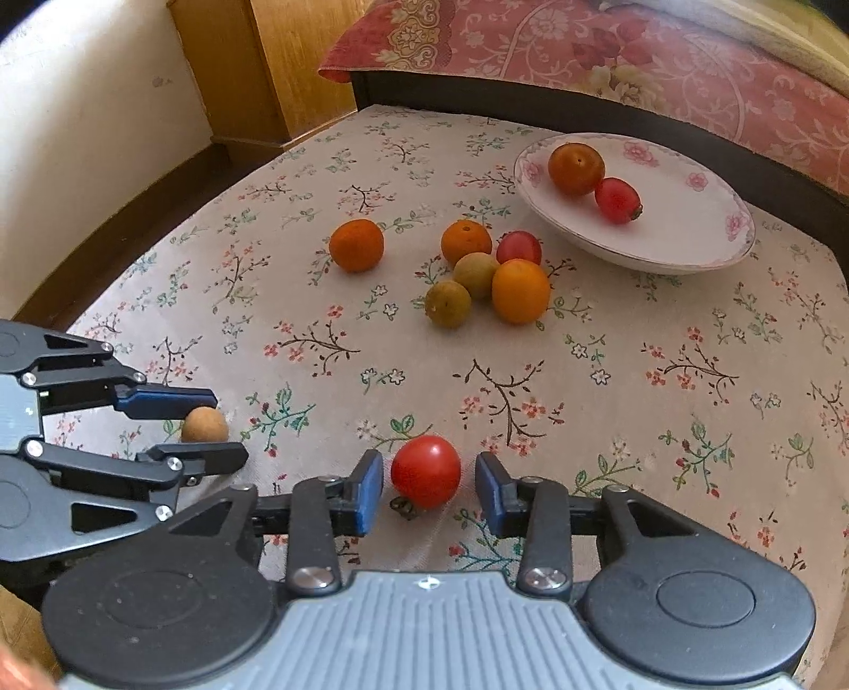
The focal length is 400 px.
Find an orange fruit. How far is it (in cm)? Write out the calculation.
Location: (520, 283)
Endpoints: (519, 324), (522, 259)
Size in pixels = √((522 − 519)² + (324 − 259)²) = 65 px
Actual size ≈ 3.4 cm
Distance = focal length × actual size ÷ size in pixels = 400 × 3.4 ÷ 65 = 20.9 cm
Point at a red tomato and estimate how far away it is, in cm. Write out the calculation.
Location: (425, 465)
Endpoints: (404, 495), (452, 446)
Size in pixels = √((452 − 404)² + (495 − 446)²) = 69 px
Actual size ≈ 2.4 cm
Distance = focal length × actual size ÷ size in pixels = 400 × 2.4 ÷ 69 = 13.9 cm
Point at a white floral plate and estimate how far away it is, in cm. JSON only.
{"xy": [694, 226], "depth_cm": 22.9}
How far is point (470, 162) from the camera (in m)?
0.32
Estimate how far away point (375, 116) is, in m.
0.42
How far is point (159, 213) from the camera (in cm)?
92.4
